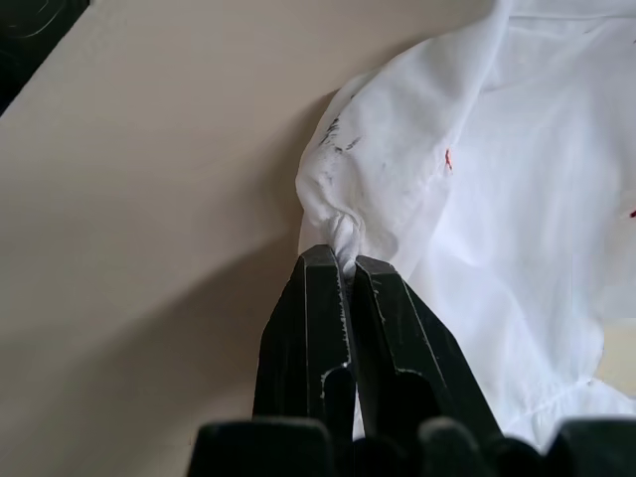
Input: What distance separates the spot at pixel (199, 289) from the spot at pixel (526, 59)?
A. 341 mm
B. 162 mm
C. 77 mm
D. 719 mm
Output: B
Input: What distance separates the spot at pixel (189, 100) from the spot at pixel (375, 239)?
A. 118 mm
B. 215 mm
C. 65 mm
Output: C
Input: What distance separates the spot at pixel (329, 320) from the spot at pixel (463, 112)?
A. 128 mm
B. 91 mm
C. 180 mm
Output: B
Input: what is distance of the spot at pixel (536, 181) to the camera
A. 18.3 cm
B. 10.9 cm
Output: A
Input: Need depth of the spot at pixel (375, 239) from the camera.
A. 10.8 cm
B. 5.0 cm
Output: A
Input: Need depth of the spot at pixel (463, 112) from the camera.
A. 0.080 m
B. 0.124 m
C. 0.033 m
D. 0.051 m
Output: B
